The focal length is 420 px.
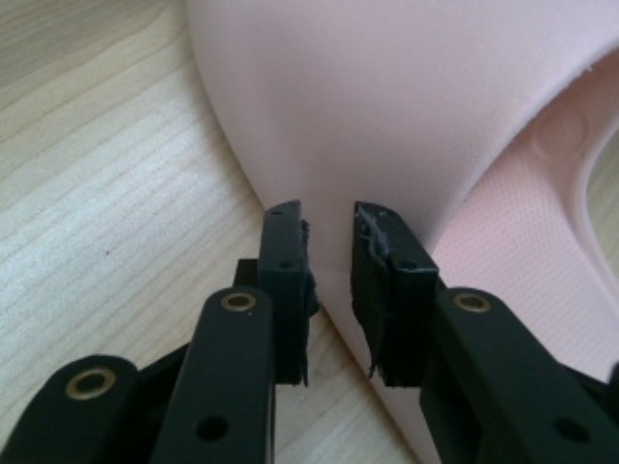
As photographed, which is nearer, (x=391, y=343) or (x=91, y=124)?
(x=391, y=343)

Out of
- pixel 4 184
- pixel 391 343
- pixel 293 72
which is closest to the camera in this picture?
pixel 391 343

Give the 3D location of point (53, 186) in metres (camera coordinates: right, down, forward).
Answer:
(-0.077, -0.014, 0.121)

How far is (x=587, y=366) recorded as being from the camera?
166 mm

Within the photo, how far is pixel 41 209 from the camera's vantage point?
0.119 m

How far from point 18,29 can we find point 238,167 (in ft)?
0.270

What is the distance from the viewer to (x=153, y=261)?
0.126 metres

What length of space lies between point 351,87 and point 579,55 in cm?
4.1

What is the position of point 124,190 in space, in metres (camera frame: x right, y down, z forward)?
(-0.058, -0.013, 0.128)

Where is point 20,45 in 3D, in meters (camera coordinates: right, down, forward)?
(-0.092, -0.059, 0.128)

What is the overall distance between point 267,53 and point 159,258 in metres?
0.068

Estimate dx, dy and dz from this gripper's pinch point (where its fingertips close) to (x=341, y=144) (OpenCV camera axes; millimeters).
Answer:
(3, -22, -17)

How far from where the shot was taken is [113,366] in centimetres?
6.0

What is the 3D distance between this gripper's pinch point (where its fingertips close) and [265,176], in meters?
0.025

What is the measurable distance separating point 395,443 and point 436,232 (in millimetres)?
83

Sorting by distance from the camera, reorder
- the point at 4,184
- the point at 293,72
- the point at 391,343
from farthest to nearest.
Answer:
the point at 4,184, the point at 293,72, the point at 391,343

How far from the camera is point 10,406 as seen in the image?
10.5 centimetres

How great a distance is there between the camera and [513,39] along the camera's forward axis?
7.6 cm

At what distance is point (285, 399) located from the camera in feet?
0.424

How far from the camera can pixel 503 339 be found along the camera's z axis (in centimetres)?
6.0

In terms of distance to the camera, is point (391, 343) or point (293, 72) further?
point (293, 72)

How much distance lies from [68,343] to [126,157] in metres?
0.058

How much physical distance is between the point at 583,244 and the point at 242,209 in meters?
0.143

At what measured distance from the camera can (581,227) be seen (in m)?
0.180

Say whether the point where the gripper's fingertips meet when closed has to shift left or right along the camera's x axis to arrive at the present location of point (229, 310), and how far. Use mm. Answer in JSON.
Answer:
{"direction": "left", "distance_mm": 17}

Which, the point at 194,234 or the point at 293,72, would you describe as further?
the point at 194,234

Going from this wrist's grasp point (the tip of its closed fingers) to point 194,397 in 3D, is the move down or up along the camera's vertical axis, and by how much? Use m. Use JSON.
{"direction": "down", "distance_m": 0.019}
